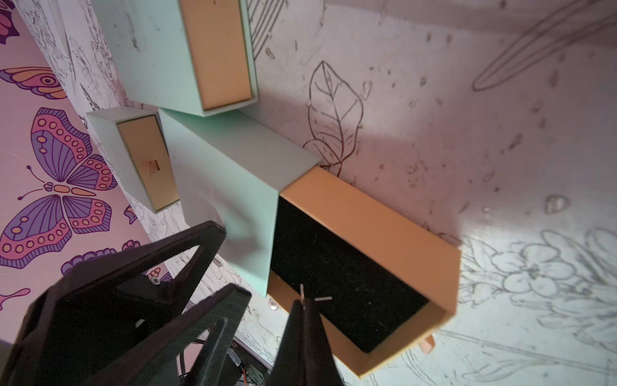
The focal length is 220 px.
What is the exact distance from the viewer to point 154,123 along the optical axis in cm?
21.1

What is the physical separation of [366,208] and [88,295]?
0.15 m

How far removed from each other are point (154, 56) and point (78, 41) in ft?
0.88

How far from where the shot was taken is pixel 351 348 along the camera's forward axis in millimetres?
133

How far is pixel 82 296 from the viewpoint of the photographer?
111 millimetres

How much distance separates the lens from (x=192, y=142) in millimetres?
117

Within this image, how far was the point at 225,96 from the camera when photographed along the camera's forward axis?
10.9 centimetres

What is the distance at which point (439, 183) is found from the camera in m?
0.09

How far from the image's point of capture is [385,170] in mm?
98

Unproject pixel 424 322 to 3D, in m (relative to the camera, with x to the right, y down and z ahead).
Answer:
(0.047, 0.048, 0.084)

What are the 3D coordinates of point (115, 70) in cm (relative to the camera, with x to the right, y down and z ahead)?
(-19.9, -11.7, 23.0)

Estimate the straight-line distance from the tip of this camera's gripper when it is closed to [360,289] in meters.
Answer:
0.03

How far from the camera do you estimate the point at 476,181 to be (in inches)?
3.10

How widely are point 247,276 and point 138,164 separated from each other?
15.5 cm

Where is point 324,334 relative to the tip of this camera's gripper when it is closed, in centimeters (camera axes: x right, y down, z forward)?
(0.7, -0.4, -2.1)

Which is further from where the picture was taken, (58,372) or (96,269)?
(96,269)

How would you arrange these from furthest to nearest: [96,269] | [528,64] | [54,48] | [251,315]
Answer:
[54,48] → [251,315] → [96,269] → [528,64]

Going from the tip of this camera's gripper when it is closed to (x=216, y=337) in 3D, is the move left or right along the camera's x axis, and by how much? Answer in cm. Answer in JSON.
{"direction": "left", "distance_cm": 4.3}

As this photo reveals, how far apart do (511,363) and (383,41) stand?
0.14 m

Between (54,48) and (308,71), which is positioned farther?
(54,48)

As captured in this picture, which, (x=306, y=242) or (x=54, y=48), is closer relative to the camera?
(x=306, y=242)

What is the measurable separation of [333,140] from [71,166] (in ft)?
2.10

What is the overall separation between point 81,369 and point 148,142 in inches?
6.67

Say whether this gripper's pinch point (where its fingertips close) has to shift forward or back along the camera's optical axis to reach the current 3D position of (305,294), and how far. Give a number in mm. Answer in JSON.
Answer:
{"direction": "forward", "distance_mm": 51}

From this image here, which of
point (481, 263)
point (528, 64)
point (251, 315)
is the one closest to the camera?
point (528, 64)

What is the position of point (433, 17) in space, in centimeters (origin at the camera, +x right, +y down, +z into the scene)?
(4.1, -5.0, 6.7)

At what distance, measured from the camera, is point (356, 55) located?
0.279 feet
